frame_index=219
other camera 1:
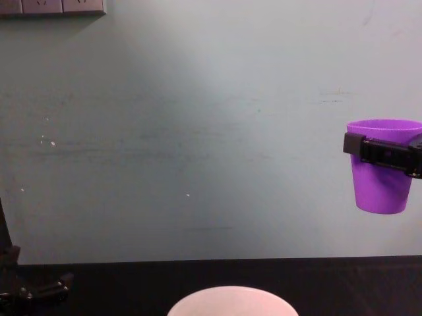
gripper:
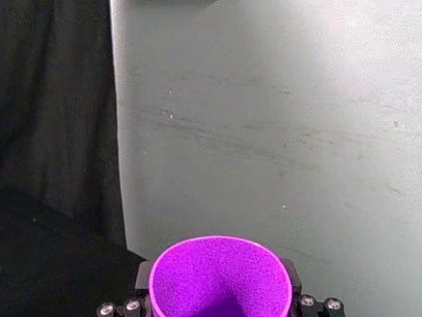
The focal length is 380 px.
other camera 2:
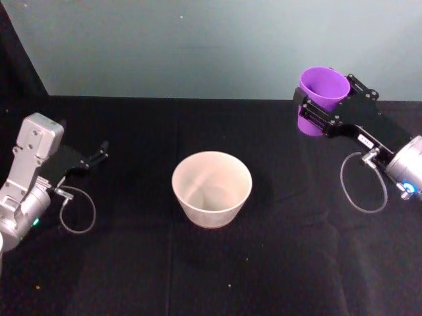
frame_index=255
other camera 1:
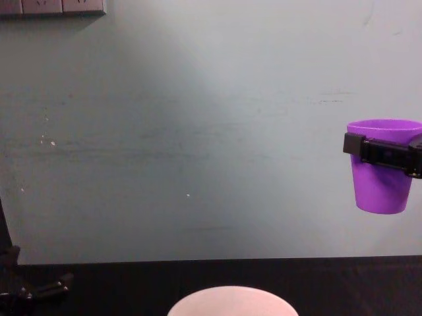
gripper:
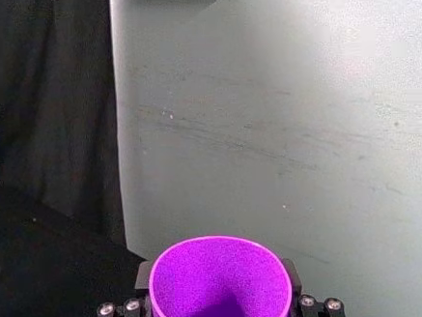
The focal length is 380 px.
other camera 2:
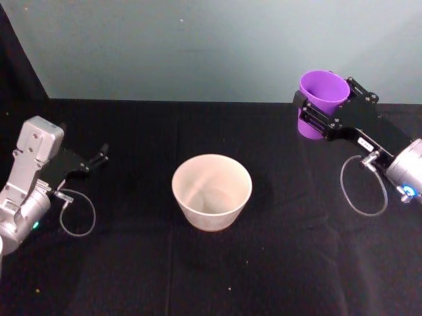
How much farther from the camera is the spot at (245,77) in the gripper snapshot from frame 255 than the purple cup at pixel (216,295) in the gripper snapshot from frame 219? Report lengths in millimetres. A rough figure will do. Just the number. 629
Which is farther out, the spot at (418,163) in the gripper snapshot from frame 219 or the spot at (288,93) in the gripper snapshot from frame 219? spot at (288,93) in the gripper snapshot from frame 219
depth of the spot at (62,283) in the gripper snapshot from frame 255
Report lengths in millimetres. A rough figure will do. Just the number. 569
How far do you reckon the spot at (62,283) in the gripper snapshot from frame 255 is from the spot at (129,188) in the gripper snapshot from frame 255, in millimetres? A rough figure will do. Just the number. 521
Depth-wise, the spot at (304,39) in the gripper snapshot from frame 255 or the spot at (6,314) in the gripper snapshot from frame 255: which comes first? spot at (6,314) in the gripper snapshot from frame 255
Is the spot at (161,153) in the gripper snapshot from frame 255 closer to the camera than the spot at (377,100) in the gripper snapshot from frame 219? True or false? false
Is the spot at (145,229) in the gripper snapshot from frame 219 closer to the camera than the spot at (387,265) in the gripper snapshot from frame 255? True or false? false
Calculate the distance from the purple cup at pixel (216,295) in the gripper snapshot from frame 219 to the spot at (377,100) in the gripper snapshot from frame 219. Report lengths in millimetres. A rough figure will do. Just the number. 590
